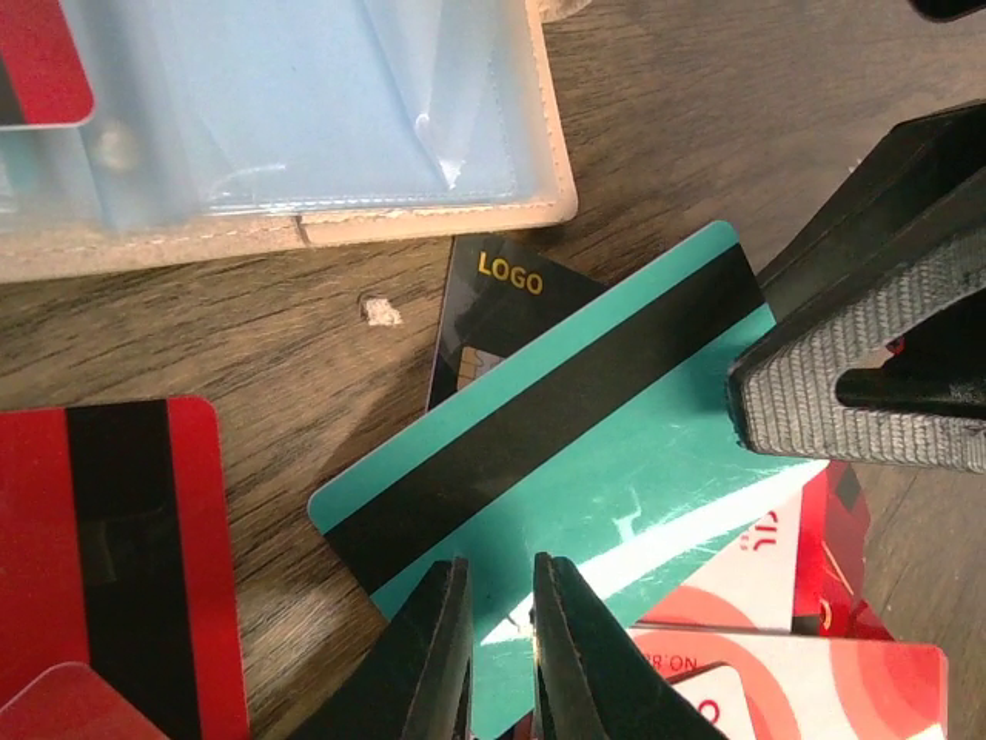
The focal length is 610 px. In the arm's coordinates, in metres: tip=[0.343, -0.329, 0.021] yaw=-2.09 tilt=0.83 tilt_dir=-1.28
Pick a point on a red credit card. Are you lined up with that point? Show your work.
Red credit card: pixel (46, 91)
Where the gripper would land if it went straight down: (503, 595)
Error right in the picture ≈ -0.063 m
Error up in the picture ≈ 0.061 m
Picture right, in the arm's axes = (cos(yaw), sin(yaw)) = (cos(-2.09), sin(-2.09)) = (-0.496, -0.868)
Picture up, in the arm's axes = (-sin(yaw), cos(yaw)) = (0.868, -0.496)
Move = error right * picture right + error up * picture up = -0.063 * (-0.496, -0.868) + 0.061 * (0.868, -0.496) = (0.084, 0.024) m
Target = tip + move = (0.343, -0.329) + (0.084, 0.024) = (0.427, -0.305) m
Distance to move = sqrt(0.084^2 + 0.024^2) = 0.087 m
Lined up (within 0.02 m)? 0.087 >= 0.02, so no
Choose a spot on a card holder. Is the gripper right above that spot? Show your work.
Card holder: pixel (350, 119)
Where the gripper would land if it went straight down: (503, 595)
Error right in the picture ≈ -0.028 m
Error up in the picture ≈ 0.071 m
Picture right, in the arm's axes = (cos(yaw), sin(yaw)) = (cos(-2.09), sin(-2.09)) = (-0.496, -0.868)
Picture up, in the arm's axes = (-sin(yaw), cos(yaw)) = (0.868, -0.496)
Move = error right * picture right + error up * picture up = -0.028 * (-0.496, -0.868) + 0.071 * (0.868, -0.496) = (0.076, -0.011) m
Target = tip + move = (0.343, -0.329) + (0.076, -0.011) = (0.419, -0.340) m
Distance to move = sqrt(0.076^2 + (-0.011)^2) = 0.077 m
Lined up (within 0.02 m)? 0.077 >= 0.02, so no
